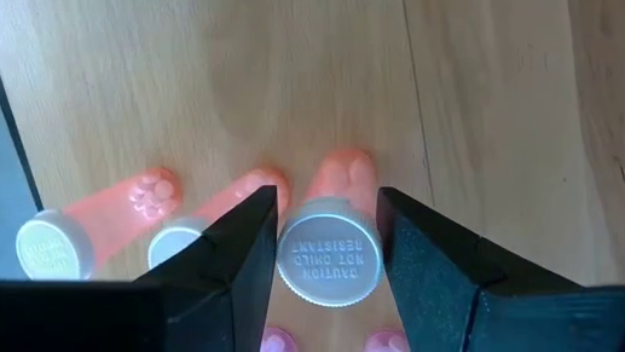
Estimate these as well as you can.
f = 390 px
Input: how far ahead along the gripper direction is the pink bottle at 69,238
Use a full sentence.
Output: Depth-wise, along the approach, the pink bottle at 69,238 lies in front of the fingers by 1.2 cm.
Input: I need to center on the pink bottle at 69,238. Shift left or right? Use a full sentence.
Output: The lateral correction needed for the pink bottle at 69,238 is to the left.
